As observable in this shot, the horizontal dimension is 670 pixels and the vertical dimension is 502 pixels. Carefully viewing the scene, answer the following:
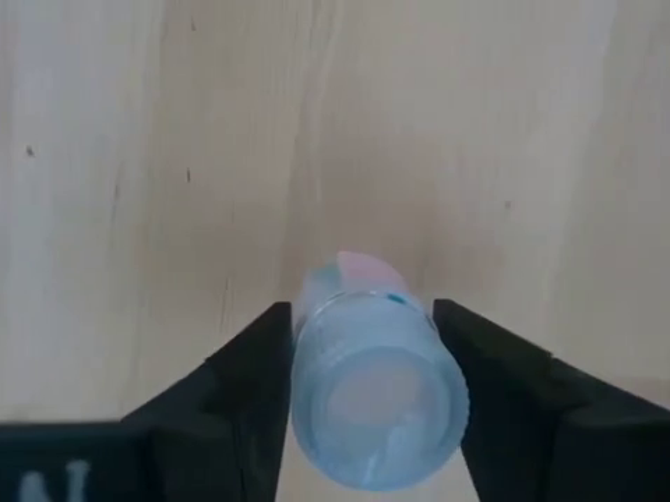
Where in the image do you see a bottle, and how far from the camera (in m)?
(370, 377), 0.077 m

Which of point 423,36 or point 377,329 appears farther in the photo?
point 423,36

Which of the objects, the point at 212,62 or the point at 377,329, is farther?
the point at 212,62

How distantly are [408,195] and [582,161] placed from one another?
5.7 centimetres

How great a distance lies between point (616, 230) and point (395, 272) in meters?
0.07

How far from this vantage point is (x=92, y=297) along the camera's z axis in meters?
0.16

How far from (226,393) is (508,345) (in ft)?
0.17

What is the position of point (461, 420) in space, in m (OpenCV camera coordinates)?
(0.022, 0.030, 0.079)

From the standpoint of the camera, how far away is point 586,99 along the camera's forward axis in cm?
14.5

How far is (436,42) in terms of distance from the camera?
0.14m

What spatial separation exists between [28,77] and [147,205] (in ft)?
0.19

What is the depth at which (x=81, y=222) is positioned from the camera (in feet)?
0.50

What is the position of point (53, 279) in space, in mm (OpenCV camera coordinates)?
(-99, 10, 155)

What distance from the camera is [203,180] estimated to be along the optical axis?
0.491 ft

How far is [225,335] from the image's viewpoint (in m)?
0.16

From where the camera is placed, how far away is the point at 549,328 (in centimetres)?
15.6

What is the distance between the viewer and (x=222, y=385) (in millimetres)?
65

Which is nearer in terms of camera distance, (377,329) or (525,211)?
(377,329)
